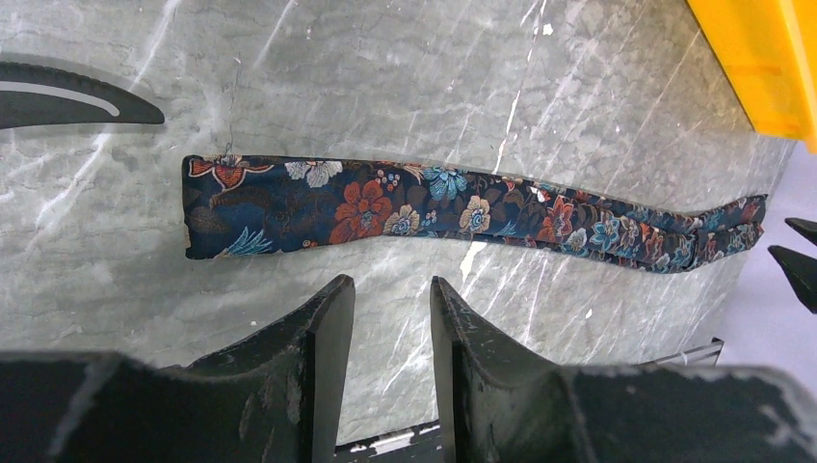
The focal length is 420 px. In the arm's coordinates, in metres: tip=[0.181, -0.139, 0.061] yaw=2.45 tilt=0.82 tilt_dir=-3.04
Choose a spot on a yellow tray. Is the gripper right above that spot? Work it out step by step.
Yellow tray: pixel (758, 31)
Going straight down, the gripper lands at: (331, 245)
Offset right in the image ≈ 0.317 m
Offset up in the image ≈ 0.108 m
Image right, in the arm's axes = (cos(yaw), sin(yaw)) = (cos(2.45), sin(2.45)) = (-0.770, 0.638)
Image up, in the arm's axes = (-sin(yaw), cos(yaw)) = (-0.638, -0.770)
Move = offset right · image right + offset up · image up = 0.317 · (-0.770, 0.638) + 0.108 · (-0.638, -0.770) = (-0.313, 0.119) m
New position = tip + move = (0.181, -0.139) + (-0.313, 0.119) = (-0.132, -0.020) m
Distance to move = √((-0.313)² + 0.119²) = 0.335 m
Lined up (within 0.02 m)? 0.335 ≥ 0.02, so no
